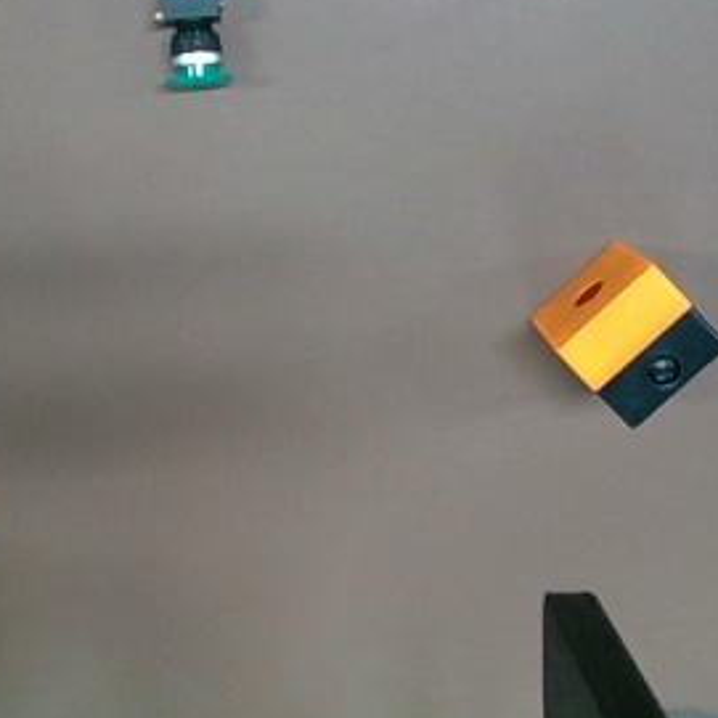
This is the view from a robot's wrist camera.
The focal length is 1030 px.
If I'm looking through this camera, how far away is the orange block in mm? 558 millimeters
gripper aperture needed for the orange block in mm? 70 millimeters
